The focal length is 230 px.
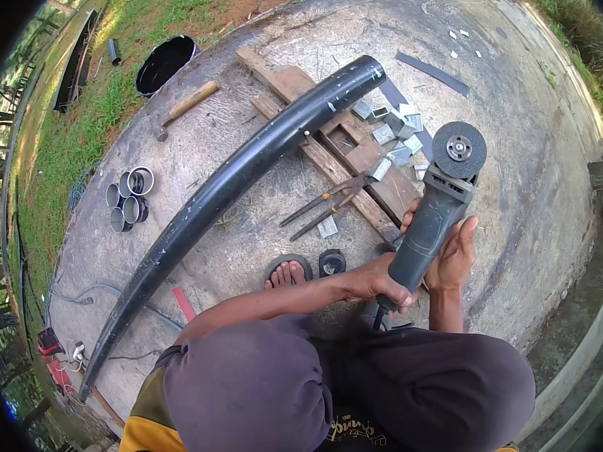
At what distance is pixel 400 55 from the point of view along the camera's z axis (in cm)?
44.1

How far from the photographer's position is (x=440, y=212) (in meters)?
0.240

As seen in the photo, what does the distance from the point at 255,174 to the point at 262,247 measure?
0.182m

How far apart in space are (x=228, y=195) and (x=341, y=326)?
391 mm

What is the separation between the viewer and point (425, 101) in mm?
451

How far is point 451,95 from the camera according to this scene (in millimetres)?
439

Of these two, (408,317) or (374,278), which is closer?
(374,278)

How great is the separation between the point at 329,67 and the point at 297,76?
0.111 m

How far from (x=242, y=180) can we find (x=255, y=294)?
19.2cm

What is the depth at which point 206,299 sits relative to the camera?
1.739ft

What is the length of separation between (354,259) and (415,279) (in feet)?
0.727

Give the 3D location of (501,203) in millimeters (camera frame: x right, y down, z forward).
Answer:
(535, -64, 447)

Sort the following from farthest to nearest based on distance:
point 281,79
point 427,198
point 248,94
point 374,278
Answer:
point 248,94 → point 281,79 → point 374,278 → point 427,198

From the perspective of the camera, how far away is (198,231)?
1.350 feet

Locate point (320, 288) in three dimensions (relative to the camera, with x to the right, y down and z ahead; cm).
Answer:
(2.6, 8.7, 31.7)

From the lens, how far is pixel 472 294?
1.557ft

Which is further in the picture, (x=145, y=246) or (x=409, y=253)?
(x=145, y=246)

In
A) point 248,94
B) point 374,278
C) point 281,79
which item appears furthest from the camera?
point 248,94

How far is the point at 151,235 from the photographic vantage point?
20.61 inches

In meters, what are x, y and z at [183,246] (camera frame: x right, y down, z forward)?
(-0.234, 0.039, 0.417)

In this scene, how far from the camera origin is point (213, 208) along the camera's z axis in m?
0.396

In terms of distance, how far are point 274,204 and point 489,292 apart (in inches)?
24.49
